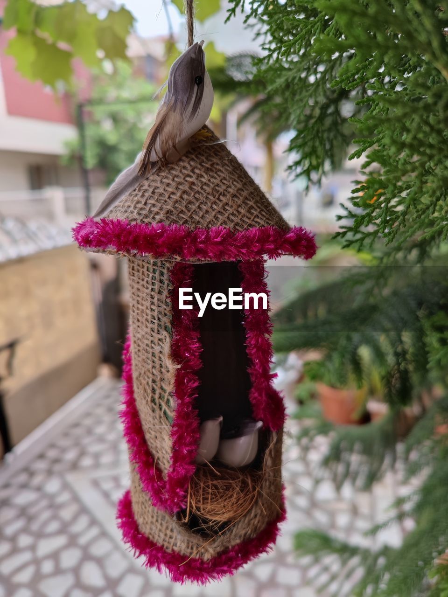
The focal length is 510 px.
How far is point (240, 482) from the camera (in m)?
0.288
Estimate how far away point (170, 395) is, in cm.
27.3
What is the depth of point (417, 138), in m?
0.185
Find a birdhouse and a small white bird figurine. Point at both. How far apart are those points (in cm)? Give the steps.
Birdhouse: at (199, 362), depth ≈ 27.0 cm
Small white bird figurine: at (170, 123), depth ≈ 24.5 cm
Gap across the image ≈ 11.7 cm
Depth gap = 27.0 - 24.5 = 2.5 cm
Distance = √(gap across the image² + depth gap²) = √(11.7² + 2.5²) = 12.0 cm
